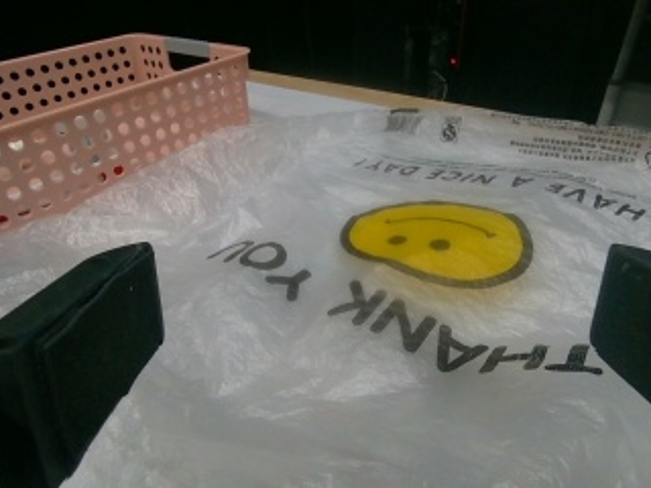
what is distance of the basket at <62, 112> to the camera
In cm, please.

31.2 cm

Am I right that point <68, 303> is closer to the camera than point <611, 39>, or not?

Yep

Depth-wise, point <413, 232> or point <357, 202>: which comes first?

Point <413, 232>

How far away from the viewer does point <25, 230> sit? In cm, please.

32.3 cm

